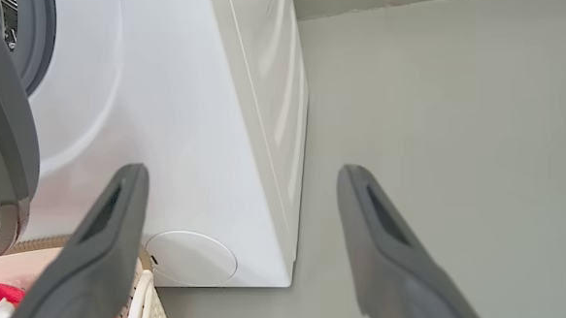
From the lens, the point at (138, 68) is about 371 mm away.
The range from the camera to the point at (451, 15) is 984 mm.
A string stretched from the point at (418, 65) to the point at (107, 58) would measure 632 mm.
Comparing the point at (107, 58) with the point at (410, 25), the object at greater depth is the point at (410, 25).
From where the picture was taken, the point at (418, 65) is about 874 mm away.
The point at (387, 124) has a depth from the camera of 771 mm.
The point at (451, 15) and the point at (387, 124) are 365 mm apart.
